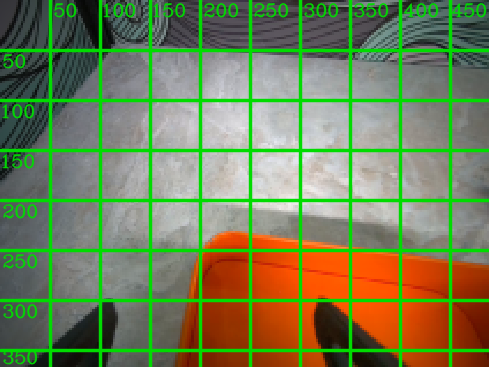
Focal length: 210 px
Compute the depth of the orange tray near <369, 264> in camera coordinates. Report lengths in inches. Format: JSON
{"value_in": 4.8}
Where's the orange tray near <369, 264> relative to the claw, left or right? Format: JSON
{"value": "right"}
